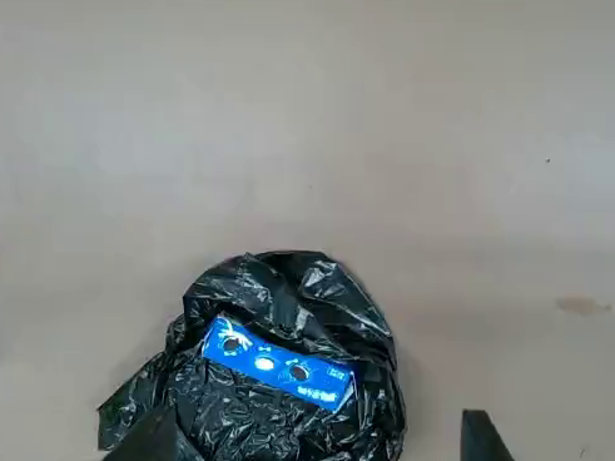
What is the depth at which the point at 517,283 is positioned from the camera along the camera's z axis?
605 mm

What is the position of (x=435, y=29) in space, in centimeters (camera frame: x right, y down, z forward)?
(15.5, -24.2, 58.9)

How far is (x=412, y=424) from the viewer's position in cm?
62.9

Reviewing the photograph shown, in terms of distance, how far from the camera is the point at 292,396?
24.73 inches

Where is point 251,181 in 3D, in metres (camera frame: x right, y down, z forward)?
(-0.069, -0.061, 0.617)

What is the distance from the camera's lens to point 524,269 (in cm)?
60.3

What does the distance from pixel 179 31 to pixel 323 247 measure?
1.023 ft

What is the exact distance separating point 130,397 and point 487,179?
538mm

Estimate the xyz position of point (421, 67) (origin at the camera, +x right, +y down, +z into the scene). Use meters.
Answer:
(0.139, -0.198, 0.593)

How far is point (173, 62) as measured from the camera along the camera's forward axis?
0.61 meters

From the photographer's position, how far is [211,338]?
1.877ft

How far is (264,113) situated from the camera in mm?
609

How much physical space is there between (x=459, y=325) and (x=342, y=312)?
16.2cm

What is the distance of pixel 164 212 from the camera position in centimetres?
62.8

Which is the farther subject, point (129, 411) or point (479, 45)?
point (129, 411)

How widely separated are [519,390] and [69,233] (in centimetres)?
61.8

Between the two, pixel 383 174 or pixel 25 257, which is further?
pixel 25 257

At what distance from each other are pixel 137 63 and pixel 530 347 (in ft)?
2.01

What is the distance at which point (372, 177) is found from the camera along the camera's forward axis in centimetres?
60.7

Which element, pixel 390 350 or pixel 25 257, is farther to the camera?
pixel 25 257

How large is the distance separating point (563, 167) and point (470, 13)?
0.723 feet
